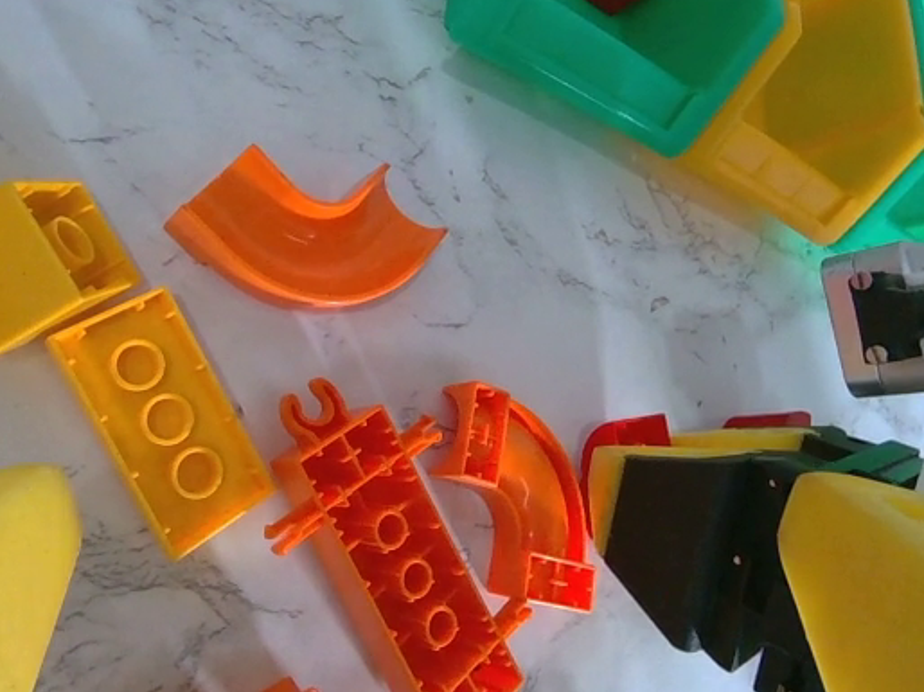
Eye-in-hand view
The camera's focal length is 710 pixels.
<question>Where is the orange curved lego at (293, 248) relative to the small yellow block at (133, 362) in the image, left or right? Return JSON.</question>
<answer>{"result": "right"}</answer>
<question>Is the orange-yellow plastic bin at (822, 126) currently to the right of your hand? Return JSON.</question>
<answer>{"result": true}</answer>
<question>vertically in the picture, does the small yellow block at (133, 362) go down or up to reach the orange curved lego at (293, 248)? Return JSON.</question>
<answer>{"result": "up"}</answer>
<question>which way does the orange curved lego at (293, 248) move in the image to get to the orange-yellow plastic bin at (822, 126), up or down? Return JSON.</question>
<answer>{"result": "up"}</answer>
